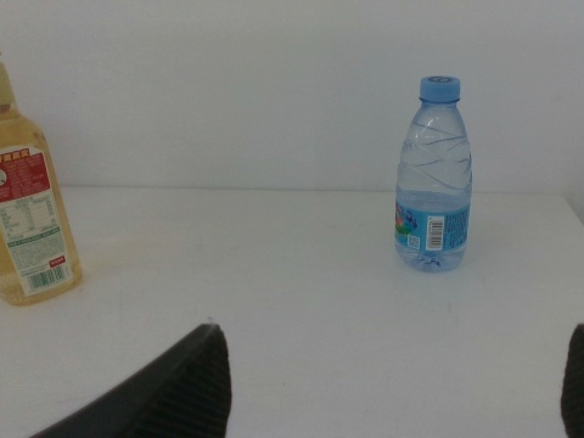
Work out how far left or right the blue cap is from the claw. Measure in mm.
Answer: It's 48 mm right.
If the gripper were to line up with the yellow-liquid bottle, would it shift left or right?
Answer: Left.
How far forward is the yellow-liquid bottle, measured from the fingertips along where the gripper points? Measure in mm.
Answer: Still 283 mm.
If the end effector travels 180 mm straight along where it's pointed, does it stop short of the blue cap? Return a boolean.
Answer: True
